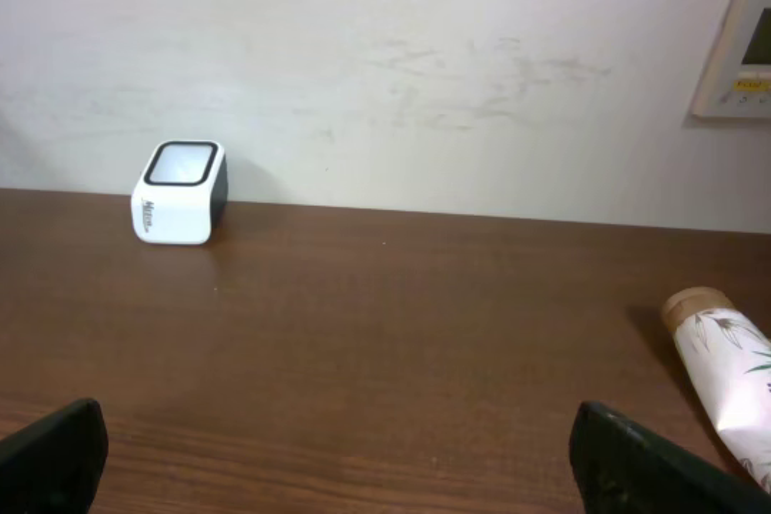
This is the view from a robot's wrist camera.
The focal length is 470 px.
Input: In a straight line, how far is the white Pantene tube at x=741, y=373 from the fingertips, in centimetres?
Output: 35.0
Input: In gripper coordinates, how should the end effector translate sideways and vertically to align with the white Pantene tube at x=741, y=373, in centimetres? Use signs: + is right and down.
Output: [27.3, 12.9]
